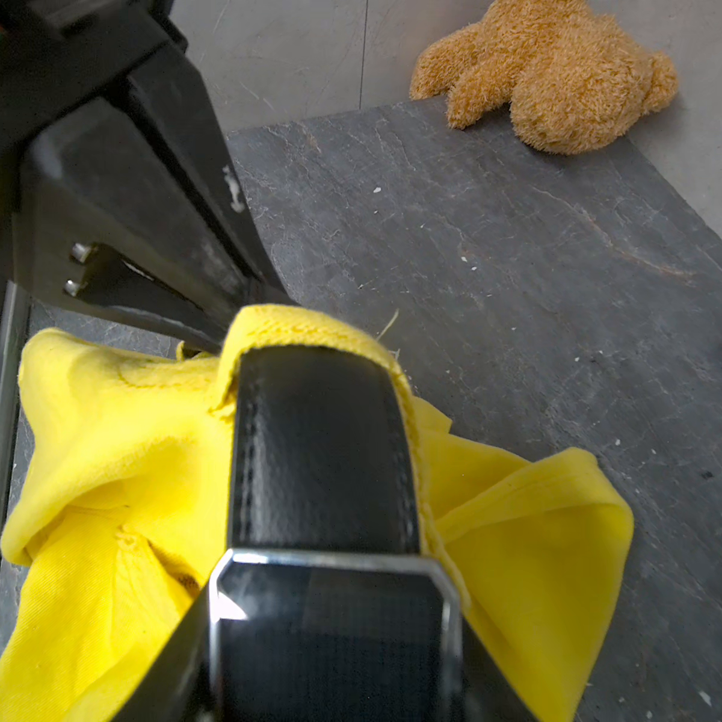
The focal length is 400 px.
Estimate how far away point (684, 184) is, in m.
0.457
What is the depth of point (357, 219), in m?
0.441
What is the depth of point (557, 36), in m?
0.422
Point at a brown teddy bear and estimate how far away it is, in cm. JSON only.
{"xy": [552, 58], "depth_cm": 41.1}
